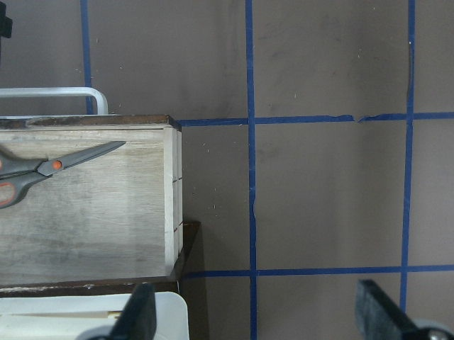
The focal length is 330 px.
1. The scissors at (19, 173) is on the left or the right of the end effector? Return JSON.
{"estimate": "left"}
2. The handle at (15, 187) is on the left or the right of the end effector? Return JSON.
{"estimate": "left"}
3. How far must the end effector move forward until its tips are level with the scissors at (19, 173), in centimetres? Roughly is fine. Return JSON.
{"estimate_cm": 22}
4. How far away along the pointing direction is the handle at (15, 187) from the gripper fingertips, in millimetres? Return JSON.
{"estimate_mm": 217}
